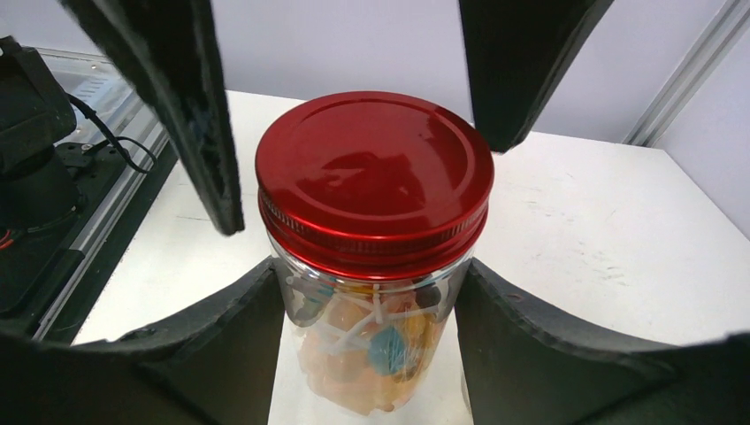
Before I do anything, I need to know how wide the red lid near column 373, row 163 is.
5.5 centimeters.
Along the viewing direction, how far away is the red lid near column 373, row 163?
9.7 centimeters.
